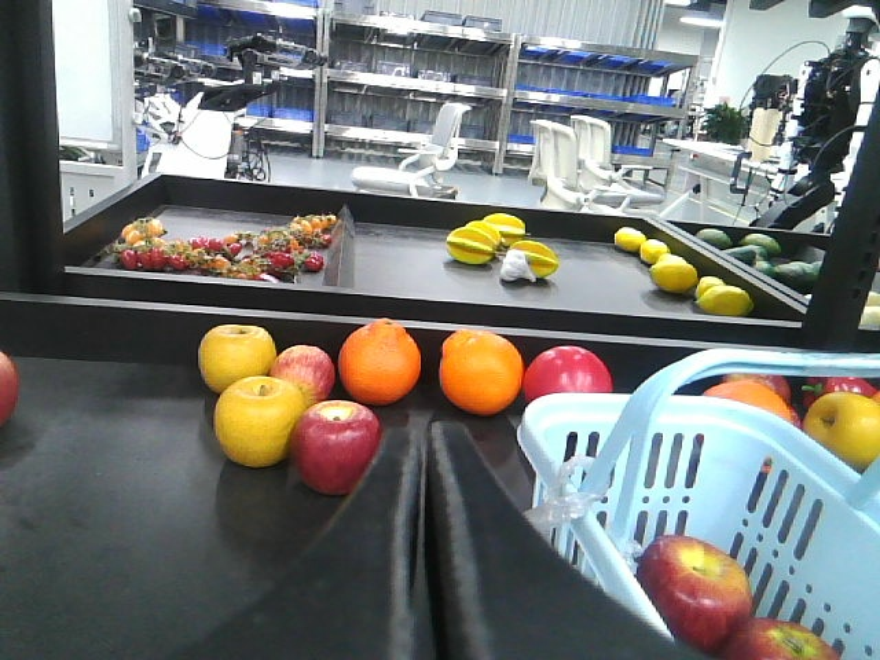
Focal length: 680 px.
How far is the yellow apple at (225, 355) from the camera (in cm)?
68.9
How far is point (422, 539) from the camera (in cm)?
9.5
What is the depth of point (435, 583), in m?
0.082
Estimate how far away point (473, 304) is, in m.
0.913
